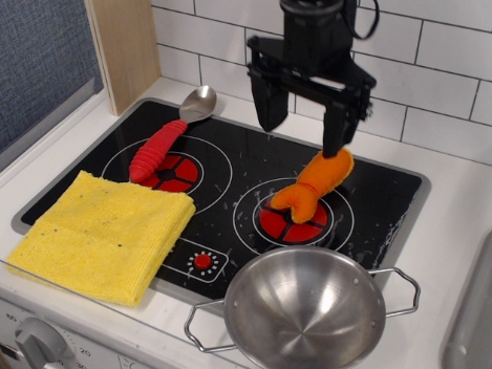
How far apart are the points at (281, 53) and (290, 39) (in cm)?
2.3
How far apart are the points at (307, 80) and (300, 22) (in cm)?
5.3
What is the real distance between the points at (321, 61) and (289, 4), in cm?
4.4
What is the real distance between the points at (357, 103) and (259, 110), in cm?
8.0
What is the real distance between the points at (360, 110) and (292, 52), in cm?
6.0
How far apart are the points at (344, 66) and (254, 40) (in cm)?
7.1
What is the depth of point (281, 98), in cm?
48.2
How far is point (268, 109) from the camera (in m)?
0.474
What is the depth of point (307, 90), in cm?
44.6
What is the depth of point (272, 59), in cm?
44.4
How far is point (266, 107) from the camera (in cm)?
47.1
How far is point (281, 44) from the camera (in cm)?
45.2
